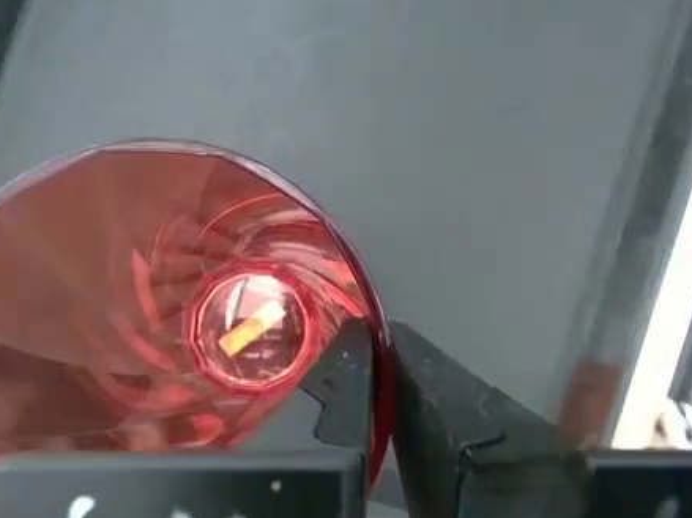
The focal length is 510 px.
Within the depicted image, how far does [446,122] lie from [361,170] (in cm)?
5.1

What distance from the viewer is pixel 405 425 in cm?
8.1

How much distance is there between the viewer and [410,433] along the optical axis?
78 mm

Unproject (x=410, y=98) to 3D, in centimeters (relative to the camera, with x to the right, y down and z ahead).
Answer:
(3.2, -8.0, 25.6)

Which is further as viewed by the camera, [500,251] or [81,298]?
[500,251]

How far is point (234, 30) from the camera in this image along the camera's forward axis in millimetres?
239

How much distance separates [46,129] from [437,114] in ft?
0.609

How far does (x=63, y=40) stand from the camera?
22.5cm

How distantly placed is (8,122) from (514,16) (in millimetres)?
250

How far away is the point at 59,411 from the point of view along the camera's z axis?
0.375 feet

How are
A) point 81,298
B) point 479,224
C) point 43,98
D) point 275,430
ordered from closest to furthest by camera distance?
1. point 275,430
2. point 81,298
3. point 43,98
4. point 479,224

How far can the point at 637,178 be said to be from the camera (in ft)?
0.855

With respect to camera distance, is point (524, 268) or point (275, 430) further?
point (524, 268)

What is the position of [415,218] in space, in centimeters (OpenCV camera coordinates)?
(3.5, -2.1, 25.9)

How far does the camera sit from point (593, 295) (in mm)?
261

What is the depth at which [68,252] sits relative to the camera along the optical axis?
0.379 feet

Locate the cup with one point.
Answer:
[115, 312]
